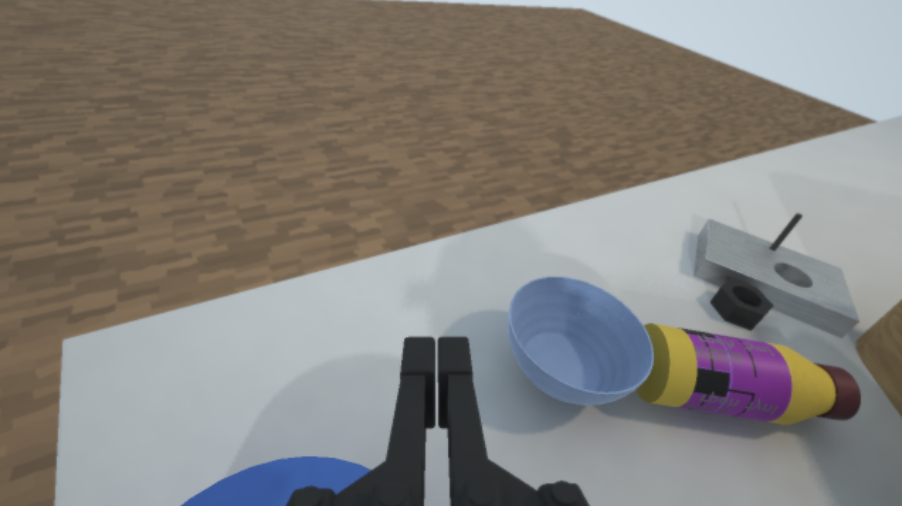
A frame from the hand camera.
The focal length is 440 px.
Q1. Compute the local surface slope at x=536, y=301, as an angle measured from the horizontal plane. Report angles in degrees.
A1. 66

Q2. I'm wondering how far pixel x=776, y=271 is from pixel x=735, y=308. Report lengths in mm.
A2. 88

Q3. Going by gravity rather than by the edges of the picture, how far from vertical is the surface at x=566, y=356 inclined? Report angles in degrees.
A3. 90

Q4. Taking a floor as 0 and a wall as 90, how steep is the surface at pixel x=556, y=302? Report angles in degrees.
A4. 64

